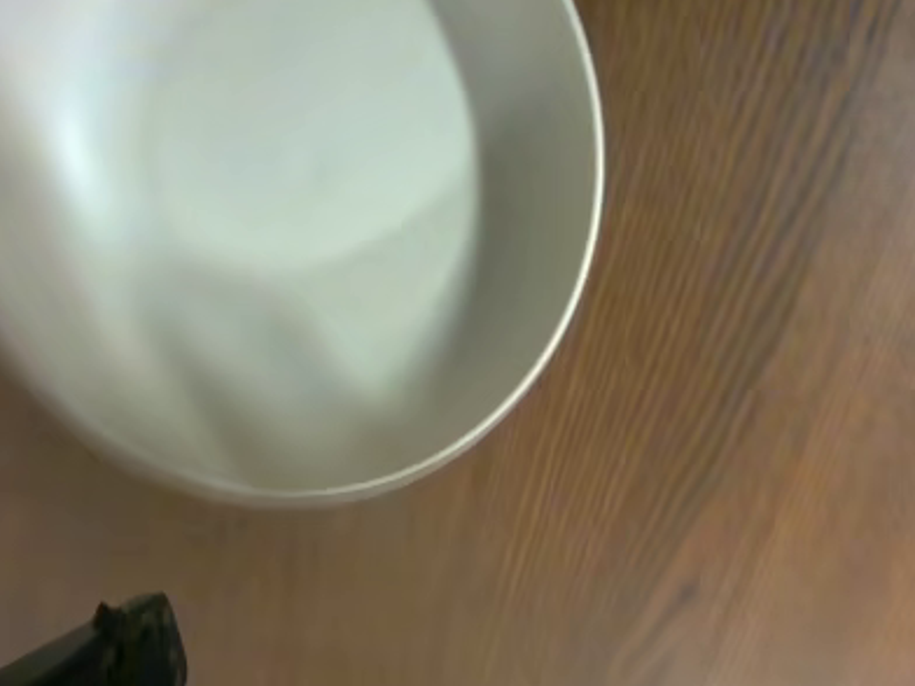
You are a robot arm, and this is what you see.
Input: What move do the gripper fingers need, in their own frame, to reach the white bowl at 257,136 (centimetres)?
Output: 9.6 centimetres left, 3.4 centimetres up, 18.6 centimetres forward
